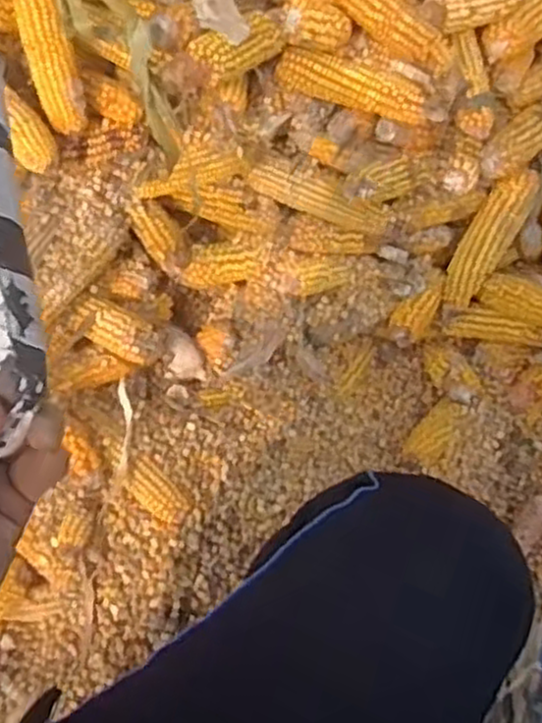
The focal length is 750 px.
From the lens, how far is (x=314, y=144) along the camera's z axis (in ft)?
2.848

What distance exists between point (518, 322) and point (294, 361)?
28.4 cm

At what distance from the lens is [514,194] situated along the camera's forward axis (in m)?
0.926

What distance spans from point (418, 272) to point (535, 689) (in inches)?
19.09

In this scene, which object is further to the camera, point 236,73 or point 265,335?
point 265,335

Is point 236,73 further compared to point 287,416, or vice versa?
point 287,416

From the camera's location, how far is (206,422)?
905 mm

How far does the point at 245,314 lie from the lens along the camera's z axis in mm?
954

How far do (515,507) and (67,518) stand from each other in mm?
547

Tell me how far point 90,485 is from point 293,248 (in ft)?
1.213

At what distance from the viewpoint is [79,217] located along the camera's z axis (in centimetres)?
82.1

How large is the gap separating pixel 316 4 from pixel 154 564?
2.126ft

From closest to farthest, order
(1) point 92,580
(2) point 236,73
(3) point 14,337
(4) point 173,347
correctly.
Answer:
(3) point 14,337, (2) point 236,73, (1) point 92,580, (4) point 173,347

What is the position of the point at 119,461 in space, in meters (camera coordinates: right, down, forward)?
(-0.173, 0.111, 0.850)

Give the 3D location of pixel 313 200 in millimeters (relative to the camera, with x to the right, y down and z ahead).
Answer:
(50, -193, 894)

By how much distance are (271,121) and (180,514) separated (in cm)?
45.6

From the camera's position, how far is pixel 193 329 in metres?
0.971

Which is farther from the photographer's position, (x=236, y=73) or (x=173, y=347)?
(x=173, y=347)

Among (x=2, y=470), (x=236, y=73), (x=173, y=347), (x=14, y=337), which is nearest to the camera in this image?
(x=14, y=337)

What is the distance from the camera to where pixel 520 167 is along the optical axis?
91.6cm

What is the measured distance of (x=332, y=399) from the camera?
3.181ft

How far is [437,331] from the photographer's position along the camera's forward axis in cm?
100.9

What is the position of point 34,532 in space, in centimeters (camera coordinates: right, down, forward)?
(-26.9, 19.3, 85.3)
